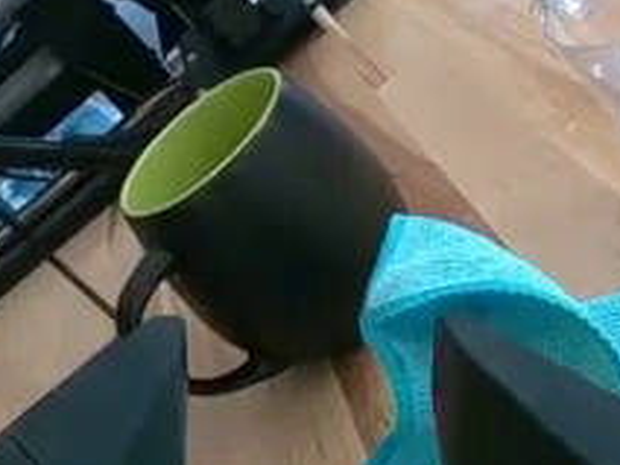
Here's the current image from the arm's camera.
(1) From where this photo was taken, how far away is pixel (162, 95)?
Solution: 85.8 cm.
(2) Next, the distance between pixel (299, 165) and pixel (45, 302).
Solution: 40.5 cm.
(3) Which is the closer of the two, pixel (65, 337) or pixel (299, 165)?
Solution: Pixel (299, 165).
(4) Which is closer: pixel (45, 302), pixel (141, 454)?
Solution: Pixel (141, 454).
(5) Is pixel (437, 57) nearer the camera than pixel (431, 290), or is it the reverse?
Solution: Pixel (431, 290).
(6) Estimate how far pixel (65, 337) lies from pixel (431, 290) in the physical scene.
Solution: 42.4 cm.
